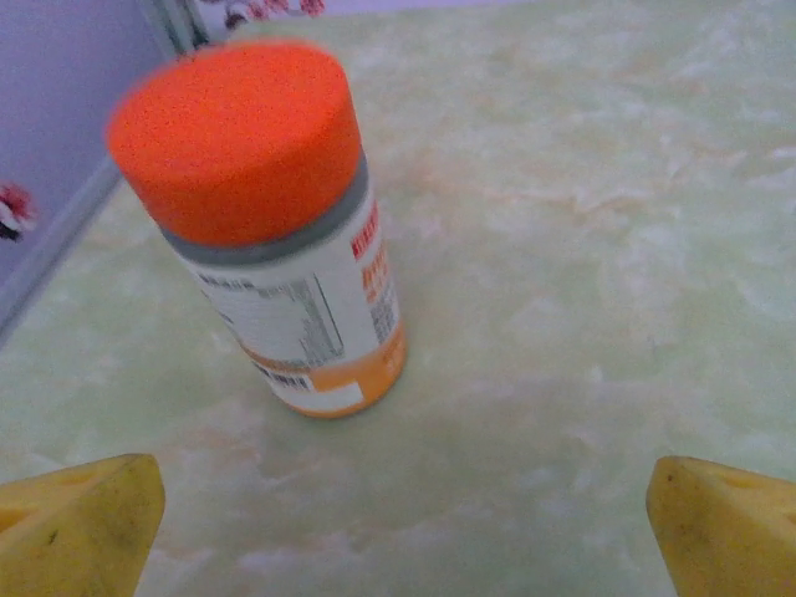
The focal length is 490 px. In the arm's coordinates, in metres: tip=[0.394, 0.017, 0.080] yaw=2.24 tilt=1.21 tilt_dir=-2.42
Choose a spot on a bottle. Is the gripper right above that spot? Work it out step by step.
Bottle: at (287, 249)
Where the gripper would land: (429, 538)
Offset right in the picture ≈ -0.023 m
Offset up in the picture ≈ 0.037 m
Picture right, in the arm's axes = (cos(yaw), sin(yaw)) = (cos(2.24), sin(2.24)) = (-0.620, 0.784)
Picture up, in the arm's axes = (-sin(yaw), cos(yaw)) = (-0.784, -0.620)
Move = offset right * picture right + offset up * picture up = -0.023 * (-0.620, 0.784) + 0.037 * (-0.784, -0.620) = (-0.015, -0.041) m
Target = tip + move = (0.394, 0.017) + (-0.015, -0.041) = (0.379, -0.024) m
Length of the move = sqrt((-0.015)^2 + (-0.041)^2) = 0.044 m
Lined up (within 0.02 m)? 0.044 >= 0.02, so no
